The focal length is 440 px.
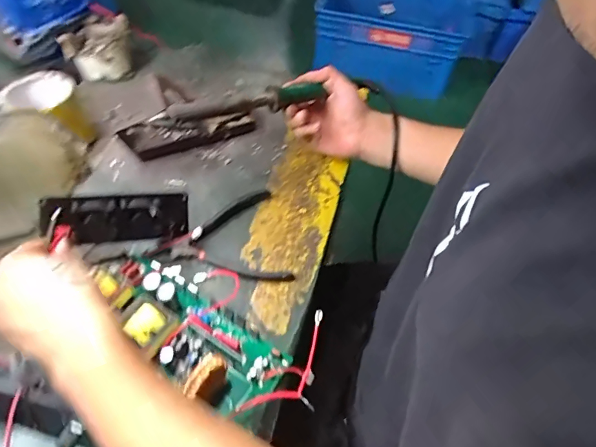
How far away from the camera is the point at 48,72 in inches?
20.93

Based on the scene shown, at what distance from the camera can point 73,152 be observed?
45.2cm

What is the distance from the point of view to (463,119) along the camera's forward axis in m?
2.031

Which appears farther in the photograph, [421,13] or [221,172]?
[421,13]

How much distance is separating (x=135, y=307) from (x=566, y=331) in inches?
14.12

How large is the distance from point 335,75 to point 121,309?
353 mm

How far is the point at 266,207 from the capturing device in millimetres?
523

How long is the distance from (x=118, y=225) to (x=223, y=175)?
0.159m

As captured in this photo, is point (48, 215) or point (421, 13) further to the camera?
point (421, 13)

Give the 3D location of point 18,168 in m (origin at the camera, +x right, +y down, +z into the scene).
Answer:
(-0.264, -0.052, 0.415)

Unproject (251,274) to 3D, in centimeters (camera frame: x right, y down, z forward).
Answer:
(-4.9, 5.3, 46.4)

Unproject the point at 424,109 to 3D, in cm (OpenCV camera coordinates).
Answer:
(49.4, -44.5, 171.7)

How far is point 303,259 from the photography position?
48.0 centimetres

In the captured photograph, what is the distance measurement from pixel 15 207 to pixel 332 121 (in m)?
0.366

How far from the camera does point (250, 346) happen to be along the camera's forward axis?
41.1cm

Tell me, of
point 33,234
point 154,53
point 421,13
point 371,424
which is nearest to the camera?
point 371,424

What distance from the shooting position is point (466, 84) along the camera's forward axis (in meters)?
2.042

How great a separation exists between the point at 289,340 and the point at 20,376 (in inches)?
8.77

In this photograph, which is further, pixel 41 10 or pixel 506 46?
pixel 506 46

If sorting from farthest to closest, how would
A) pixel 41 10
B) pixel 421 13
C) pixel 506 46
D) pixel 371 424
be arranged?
pixel 506 46
pixel 421 13
pixel 41 10
pixel 371 424

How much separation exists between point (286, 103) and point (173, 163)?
0.161 metres

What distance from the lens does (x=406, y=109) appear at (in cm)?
166.0

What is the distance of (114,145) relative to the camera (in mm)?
569
